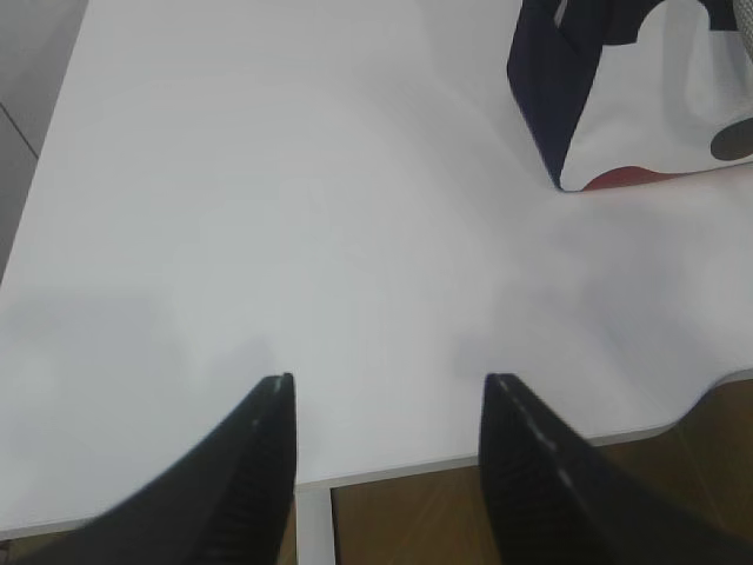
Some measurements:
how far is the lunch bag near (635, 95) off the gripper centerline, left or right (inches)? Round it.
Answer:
6 in to the right
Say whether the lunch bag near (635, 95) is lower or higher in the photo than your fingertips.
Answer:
higher
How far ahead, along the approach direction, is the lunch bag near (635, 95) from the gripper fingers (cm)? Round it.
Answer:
26 cm
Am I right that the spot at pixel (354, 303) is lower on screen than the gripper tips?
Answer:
no
